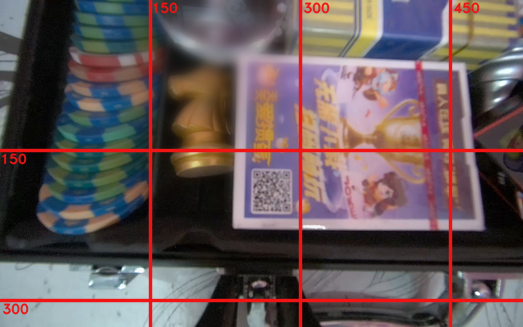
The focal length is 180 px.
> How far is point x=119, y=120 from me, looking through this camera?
About 74 mm.
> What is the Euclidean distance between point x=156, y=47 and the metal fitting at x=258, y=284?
About 106 mm.
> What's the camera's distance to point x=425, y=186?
About 68 mm.
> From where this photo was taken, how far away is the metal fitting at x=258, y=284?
About 73 mm.
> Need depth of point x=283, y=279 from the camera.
About 75 mm.
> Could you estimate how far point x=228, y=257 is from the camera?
About 64 mm.
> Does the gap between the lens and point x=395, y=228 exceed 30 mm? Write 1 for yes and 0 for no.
1
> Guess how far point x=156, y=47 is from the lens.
About 84 mm.
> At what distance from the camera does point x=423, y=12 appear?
About 75 mm.
